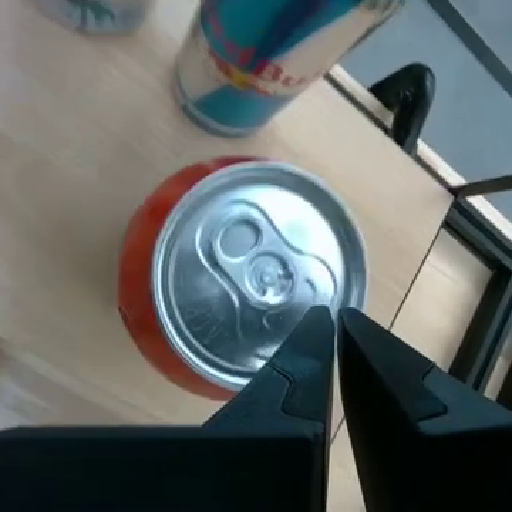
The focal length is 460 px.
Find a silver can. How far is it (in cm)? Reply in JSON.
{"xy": [260, 253], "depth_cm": 12.4}
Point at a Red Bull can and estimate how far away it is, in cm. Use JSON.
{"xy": [263, 47], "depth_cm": 14.4}
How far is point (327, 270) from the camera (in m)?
0.129
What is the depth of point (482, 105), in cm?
155.0
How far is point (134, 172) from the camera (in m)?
0.214
